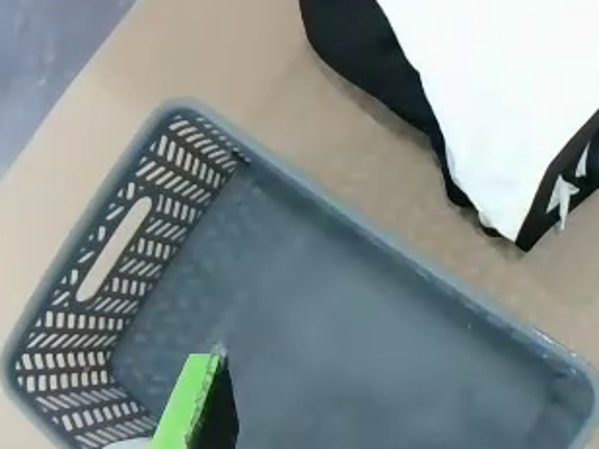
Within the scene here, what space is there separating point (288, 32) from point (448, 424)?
31.7 cm

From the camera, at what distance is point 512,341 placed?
1.506ft

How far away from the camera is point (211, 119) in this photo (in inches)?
15.80

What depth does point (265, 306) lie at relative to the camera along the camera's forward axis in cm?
50.9

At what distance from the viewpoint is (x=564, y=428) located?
0.372 m

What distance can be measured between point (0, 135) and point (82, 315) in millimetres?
1374

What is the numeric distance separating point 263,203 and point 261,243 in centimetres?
3.0

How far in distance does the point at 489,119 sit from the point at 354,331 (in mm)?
178

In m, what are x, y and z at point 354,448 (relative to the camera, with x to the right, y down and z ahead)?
(0.035, 0.158, 0.479)

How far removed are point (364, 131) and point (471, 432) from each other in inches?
9.00

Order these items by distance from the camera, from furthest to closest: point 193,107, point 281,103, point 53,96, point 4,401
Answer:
1. point 53,96
2. point 4,401
3. point 281,103
4. point 193,107

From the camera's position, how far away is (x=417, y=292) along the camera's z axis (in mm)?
482

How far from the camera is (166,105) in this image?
410mm

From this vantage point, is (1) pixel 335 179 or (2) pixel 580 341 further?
(1) pixel 335 179

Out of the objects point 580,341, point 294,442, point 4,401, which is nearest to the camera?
point 580,341

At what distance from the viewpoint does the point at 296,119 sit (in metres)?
0.524

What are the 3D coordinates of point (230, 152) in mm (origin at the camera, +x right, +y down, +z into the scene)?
(-50, -50, 499)

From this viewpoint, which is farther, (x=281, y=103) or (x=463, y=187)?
(x=281, y=103)

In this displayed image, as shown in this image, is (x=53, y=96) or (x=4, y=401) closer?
(x=4, y=401)

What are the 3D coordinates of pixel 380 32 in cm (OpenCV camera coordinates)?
(5.0, -12.3, 43.6)

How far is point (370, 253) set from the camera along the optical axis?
49.4 cm

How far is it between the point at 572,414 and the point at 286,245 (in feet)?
0.765

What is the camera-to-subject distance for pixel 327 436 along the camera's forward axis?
1.592 feet
